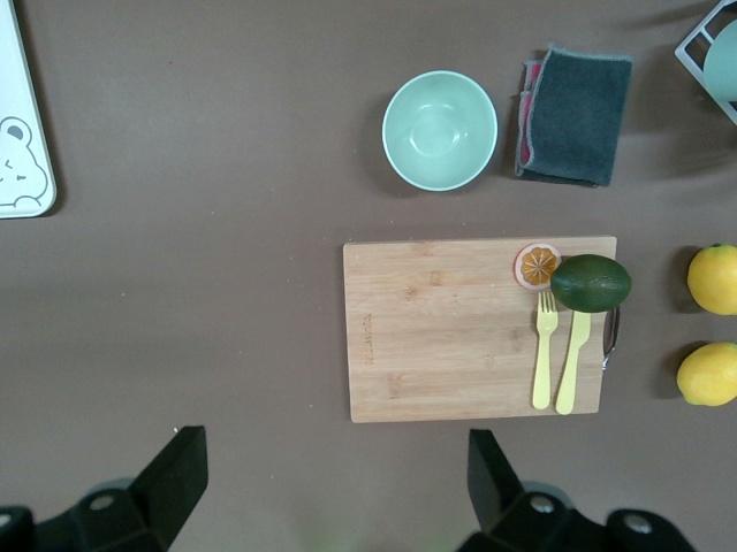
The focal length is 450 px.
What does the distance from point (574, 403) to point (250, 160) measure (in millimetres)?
511

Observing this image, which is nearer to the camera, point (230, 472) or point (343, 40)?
point (343, 40)

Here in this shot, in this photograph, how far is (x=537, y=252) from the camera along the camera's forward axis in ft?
1.75

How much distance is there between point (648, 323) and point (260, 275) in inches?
19.69

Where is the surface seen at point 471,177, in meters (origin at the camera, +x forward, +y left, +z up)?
(0.472, -0.106, 0.107)

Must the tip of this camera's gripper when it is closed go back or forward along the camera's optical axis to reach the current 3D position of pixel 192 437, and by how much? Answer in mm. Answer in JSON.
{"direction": "back", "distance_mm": 26}

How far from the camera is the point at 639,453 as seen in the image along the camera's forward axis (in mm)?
617

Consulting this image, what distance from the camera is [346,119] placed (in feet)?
1.67

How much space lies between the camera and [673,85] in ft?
1.65

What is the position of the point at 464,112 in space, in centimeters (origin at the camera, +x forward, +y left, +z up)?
(48.2, -10.1, 18.0)

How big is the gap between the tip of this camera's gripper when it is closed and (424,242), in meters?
0.39

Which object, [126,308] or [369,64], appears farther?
[126,308]

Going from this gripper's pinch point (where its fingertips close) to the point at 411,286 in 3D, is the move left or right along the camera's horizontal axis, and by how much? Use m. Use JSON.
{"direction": "right", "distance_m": 0.060}

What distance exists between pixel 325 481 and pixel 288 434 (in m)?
0.09

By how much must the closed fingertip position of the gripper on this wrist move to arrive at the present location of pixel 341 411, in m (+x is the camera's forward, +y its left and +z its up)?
(0.434, 0.029, -0.119)

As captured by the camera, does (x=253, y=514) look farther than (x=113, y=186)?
Yes

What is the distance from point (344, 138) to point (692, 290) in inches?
18.12

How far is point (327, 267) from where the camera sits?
1.808ft

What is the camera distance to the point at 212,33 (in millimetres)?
487

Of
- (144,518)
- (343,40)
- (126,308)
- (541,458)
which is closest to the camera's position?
(144,518)

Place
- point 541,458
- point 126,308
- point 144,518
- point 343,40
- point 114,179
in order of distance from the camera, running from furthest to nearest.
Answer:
point 541,458
point 126,308
point 114,179
point 343,40
point 144,518

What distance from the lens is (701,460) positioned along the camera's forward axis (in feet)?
2.04

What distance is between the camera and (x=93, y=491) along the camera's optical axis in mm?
622

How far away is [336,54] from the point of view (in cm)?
49.4

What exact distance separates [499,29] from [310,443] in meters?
0.56

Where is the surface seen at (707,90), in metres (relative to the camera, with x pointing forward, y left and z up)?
(0.471, -0.358, 0.200)

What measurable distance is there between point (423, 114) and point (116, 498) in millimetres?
468
